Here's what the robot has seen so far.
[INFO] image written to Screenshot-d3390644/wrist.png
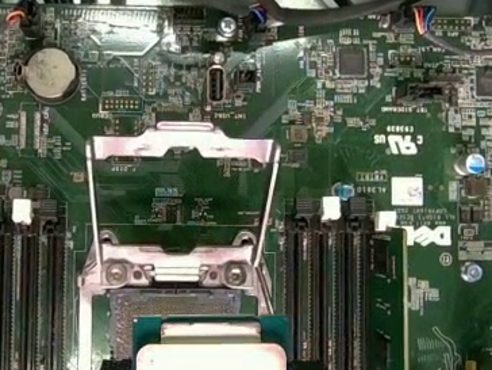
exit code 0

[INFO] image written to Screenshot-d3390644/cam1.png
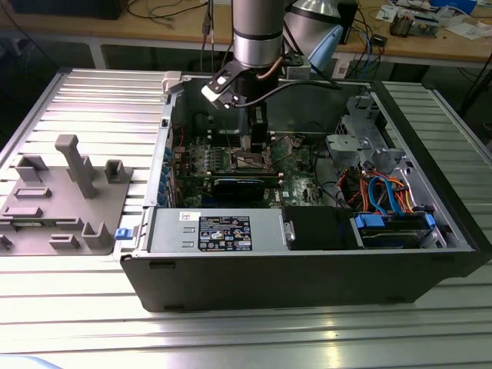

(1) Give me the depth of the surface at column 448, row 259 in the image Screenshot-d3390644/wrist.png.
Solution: approximately 230 mm
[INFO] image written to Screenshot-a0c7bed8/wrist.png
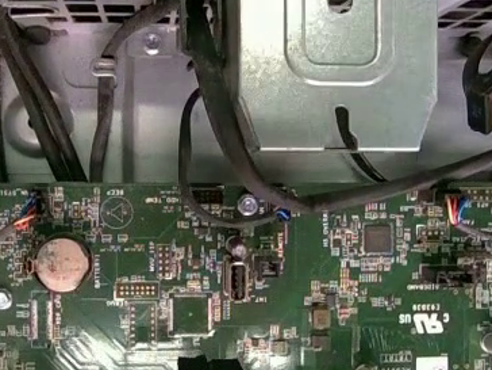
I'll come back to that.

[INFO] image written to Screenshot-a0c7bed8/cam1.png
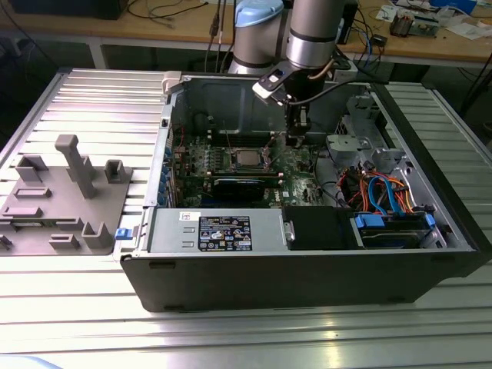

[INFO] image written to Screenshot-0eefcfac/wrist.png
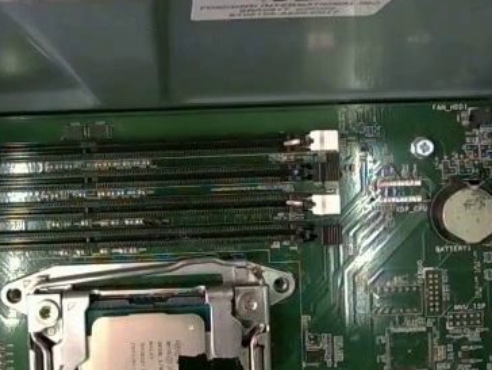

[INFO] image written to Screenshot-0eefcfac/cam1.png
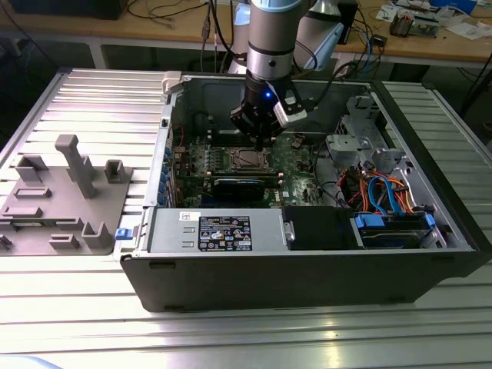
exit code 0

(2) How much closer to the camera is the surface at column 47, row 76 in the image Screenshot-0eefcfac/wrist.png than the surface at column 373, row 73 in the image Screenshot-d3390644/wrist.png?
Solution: 101 mm
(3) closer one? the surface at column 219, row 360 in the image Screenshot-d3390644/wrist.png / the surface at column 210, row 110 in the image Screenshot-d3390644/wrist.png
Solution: the surface at column 219, row 360 in the image Screenshot-d3390644/wrist.png
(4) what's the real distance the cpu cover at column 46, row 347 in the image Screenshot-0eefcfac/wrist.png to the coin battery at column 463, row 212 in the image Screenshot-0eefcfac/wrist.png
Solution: approximately 151 mm
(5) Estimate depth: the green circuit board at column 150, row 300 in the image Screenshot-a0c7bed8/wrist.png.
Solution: approximately 204 mm
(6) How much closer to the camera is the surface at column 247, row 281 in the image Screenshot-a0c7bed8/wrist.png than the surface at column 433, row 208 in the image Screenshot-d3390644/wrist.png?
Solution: 33 mm
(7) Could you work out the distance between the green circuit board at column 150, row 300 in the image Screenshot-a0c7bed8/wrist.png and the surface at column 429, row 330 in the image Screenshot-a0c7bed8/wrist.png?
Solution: approximately 111 mm
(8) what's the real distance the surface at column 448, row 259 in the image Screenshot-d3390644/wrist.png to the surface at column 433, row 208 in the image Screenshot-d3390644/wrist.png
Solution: approximately 22 mm
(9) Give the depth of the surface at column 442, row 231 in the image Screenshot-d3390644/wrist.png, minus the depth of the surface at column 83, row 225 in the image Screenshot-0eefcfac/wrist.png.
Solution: 48 mm
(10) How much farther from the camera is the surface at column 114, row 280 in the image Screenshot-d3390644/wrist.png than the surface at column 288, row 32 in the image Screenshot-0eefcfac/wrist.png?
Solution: 104 mm
